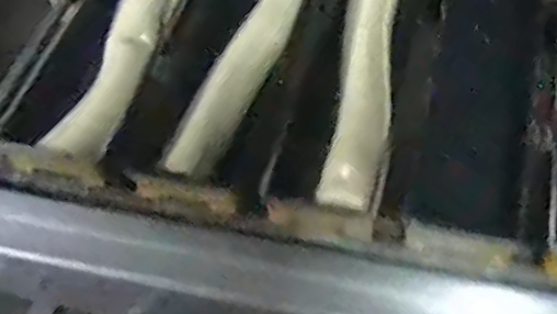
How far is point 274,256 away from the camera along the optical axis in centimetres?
56.3

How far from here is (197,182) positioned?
0.560 meters

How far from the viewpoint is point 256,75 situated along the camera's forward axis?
626mm

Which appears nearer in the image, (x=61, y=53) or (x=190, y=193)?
(x=190, y=193)

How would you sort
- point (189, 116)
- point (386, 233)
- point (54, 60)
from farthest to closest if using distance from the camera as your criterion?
point (54, 60)
point (189, 116)
point (386, 233)

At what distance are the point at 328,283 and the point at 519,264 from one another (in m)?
0.155

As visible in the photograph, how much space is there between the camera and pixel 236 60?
0.620 m

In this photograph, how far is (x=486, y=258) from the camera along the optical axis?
0.511 metres

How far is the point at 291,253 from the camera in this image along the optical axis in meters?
0.557

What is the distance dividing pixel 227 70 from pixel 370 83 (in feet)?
0.426

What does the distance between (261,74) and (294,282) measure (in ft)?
0.639

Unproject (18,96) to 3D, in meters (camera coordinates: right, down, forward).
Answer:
(-0.288, -0.072, 0.812)

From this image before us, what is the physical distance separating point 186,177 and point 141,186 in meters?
0.036

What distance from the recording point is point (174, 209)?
0.568 meters

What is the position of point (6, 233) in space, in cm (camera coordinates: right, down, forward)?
(-22.8, 6.3, 62.9)

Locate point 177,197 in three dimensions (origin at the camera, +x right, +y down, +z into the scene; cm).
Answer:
(-7.9, 3.1, 56.4)

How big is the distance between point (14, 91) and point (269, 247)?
0.401 metres

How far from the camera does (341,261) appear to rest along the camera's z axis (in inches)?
21.38

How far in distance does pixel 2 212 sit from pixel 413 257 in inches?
13.93

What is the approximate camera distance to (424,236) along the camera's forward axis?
517mm

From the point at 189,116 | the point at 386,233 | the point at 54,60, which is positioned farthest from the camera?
the point at 54,60

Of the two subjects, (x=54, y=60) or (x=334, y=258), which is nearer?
(x=334, y=258)
